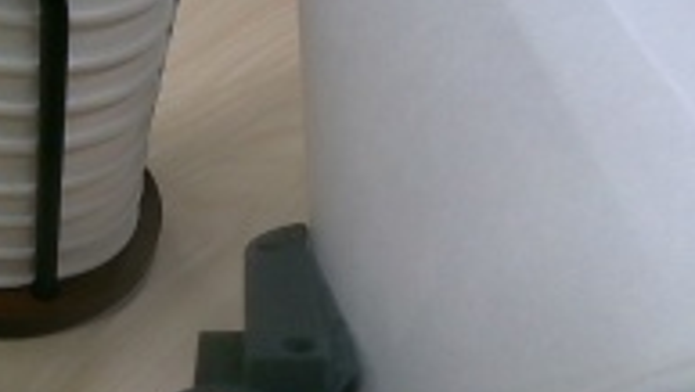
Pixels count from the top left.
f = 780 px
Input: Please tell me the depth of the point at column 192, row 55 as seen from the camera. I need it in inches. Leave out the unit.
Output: 14.9
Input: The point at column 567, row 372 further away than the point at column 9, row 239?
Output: Nope.
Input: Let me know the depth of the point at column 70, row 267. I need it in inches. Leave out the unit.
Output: 9.2
